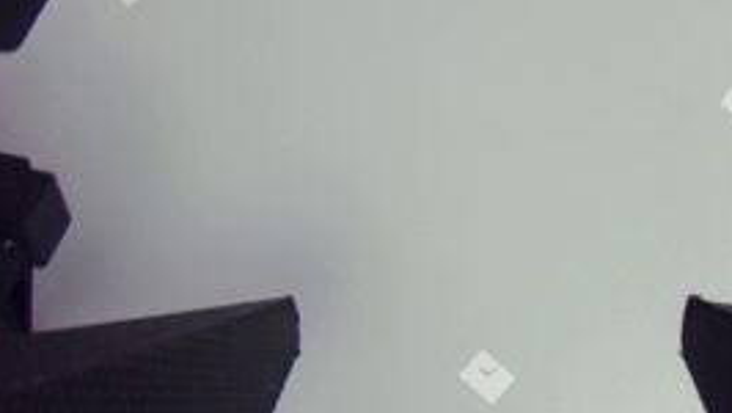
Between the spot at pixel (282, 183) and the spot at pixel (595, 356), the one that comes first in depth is the spot at pixel (595, 356).
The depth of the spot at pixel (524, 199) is 27 cm.
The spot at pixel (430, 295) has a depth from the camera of 26 cm.
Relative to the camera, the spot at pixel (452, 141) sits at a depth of 29 cm.
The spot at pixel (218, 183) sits 29 cm from the camera.
